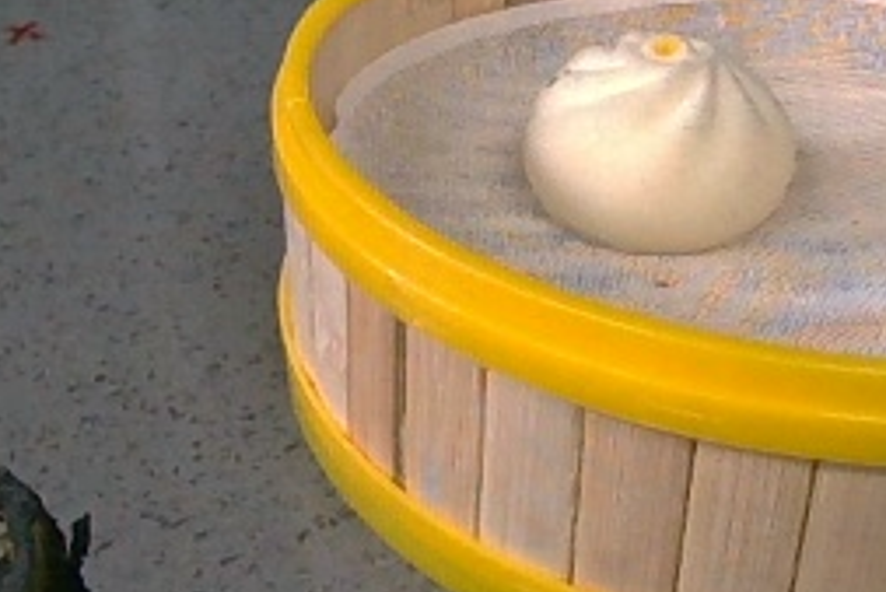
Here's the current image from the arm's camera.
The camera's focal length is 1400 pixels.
When you look at this photo, can you tell me which of the two, the white pleated bun located at (x=660, y=148) or the yellow-rimmed wooden steamer basket located at (x=810, y=485), is positioned farther away from the camera that took it? -> white pleated bun
Can I get the width of the white pleated bun located at (x=660, y=148) in m? -> 0.057
Roughly how far is the white pleated bun located at (x=660, y=148) from the yellow-rimmed wooden steamer basket located at (x=810, y=485) in the actual scene in m? -> 0.096
